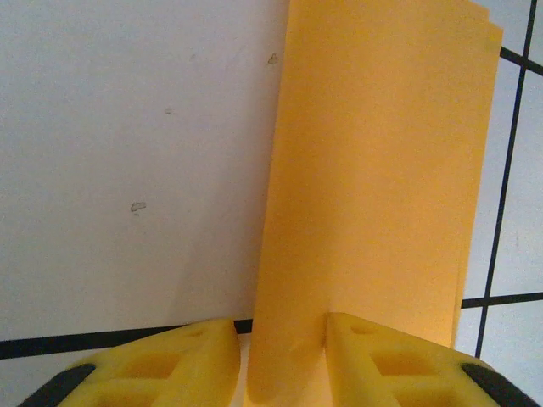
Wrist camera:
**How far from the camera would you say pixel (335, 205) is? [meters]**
0.097

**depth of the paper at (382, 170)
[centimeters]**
10.4

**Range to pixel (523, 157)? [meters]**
0.142

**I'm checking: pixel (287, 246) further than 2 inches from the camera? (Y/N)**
Y.

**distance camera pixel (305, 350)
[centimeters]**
9.7

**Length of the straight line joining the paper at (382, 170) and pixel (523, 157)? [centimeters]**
8.4

